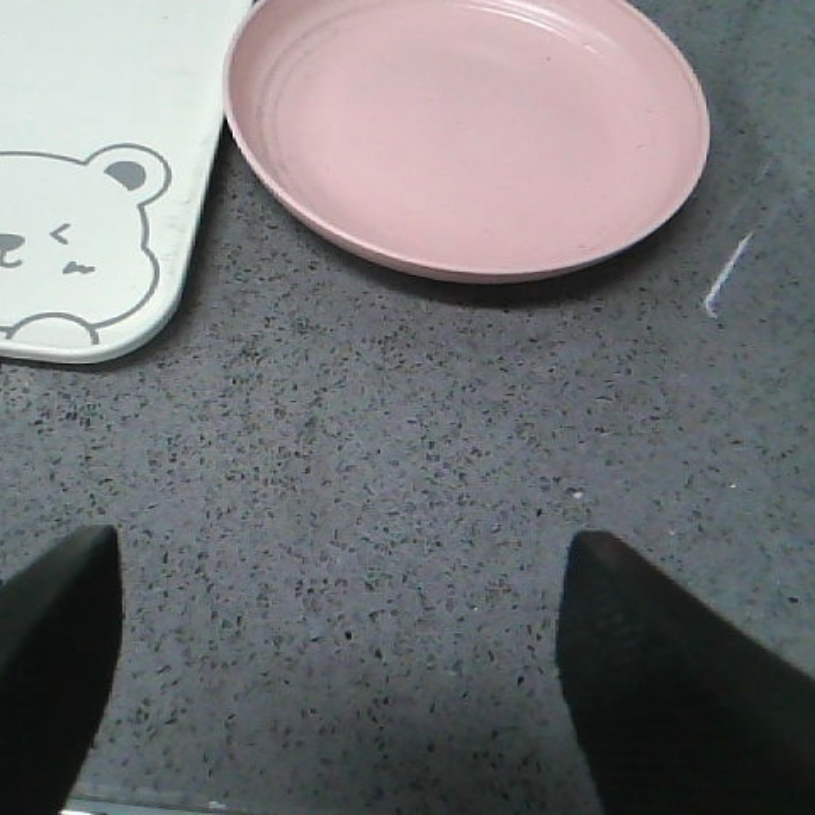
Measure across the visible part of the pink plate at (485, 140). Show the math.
Real size: about 18.6 cm
Edge pixels: (236, 140), (707, 140)
Size in the image = 707 - 236 = 471 px
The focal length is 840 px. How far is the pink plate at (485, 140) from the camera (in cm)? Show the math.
Distance = focal length * real size / size in the image = 840 * 18.6 / 471 = 33.2 cm
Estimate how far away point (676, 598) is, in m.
0.098
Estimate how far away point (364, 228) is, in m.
0.325
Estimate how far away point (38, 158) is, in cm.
34.3
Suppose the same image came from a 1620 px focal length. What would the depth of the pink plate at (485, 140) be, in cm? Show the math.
Distance = focal length * real size / size in the image = 1620 * 18.6 / 471 = 64.0 cm
